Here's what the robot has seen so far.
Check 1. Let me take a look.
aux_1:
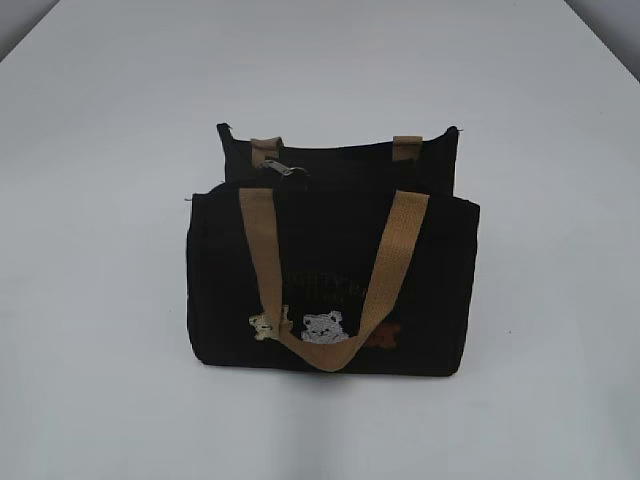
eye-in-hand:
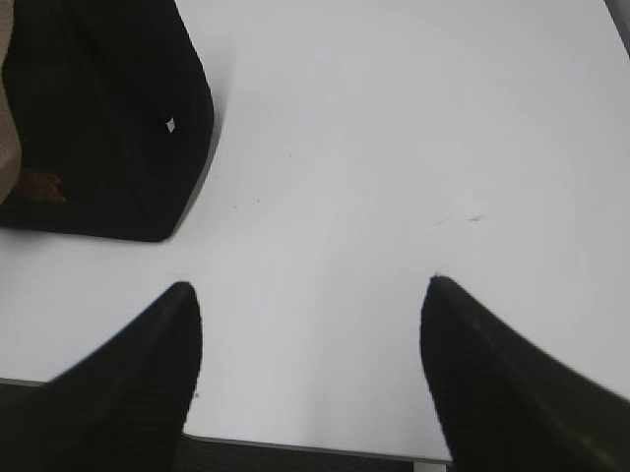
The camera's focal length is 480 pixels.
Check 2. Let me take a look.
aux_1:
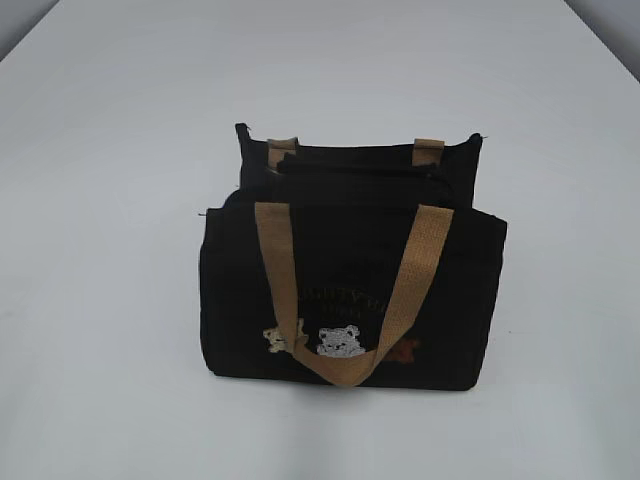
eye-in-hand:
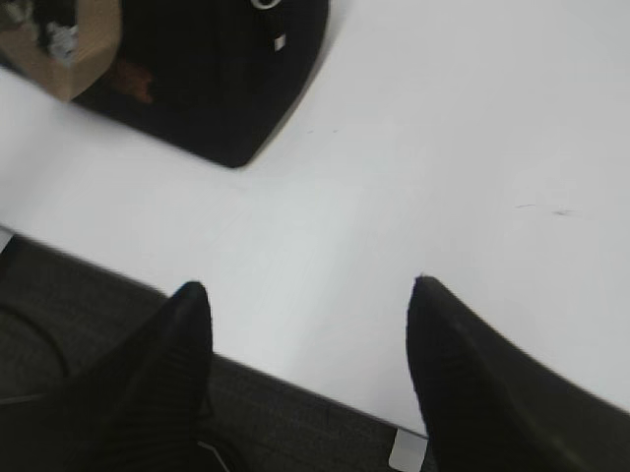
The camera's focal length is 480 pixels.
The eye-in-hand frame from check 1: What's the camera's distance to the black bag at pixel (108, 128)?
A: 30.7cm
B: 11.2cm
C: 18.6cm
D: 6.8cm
A
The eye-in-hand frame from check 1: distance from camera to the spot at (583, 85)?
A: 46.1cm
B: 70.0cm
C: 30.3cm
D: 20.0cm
A
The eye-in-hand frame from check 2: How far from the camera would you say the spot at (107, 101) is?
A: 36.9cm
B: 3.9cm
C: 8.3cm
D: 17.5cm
A
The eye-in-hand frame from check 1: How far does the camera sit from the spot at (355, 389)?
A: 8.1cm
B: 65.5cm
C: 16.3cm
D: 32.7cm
D
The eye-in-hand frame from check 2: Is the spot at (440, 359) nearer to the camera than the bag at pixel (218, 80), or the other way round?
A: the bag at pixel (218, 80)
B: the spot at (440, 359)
B
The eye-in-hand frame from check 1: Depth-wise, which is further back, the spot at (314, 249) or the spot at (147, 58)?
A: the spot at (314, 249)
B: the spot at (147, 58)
A
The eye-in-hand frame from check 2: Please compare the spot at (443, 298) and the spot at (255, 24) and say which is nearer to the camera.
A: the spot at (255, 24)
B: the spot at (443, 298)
B
